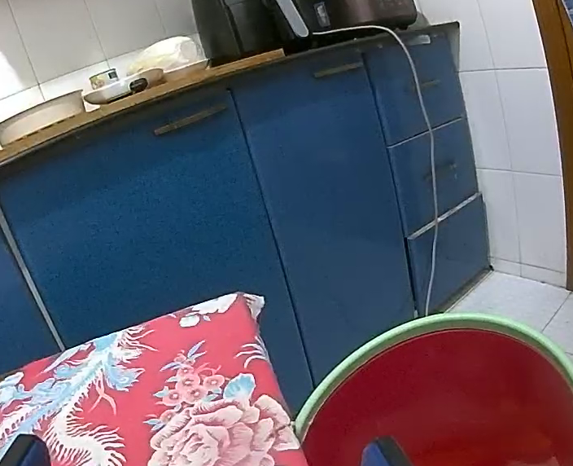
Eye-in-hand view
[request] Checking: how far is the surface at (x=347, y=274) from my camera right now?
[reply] The camera is 115.0 cm from the surface at (x=347, y=274).
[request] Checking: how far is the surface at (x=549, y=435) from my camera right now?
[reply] The camera is 37.4 cm from the surface at (x=549, y=435).
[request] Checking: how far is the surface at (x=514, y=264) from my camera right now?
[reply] The camera is 147.9 cm from the surface at (x=514, y=264).
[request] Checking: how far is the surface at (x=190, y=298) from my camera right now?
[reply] The camera is 90.8 cm from the surface at (x=190, y=298).
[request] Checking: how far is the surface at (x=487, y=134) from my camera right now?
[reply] The camera is 138.4 cm from the surface at (x=487, y=134).
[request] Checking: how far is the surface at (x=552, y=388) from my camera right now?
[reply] The camera is 35.8 cm from the surface at (x=552, y=388).
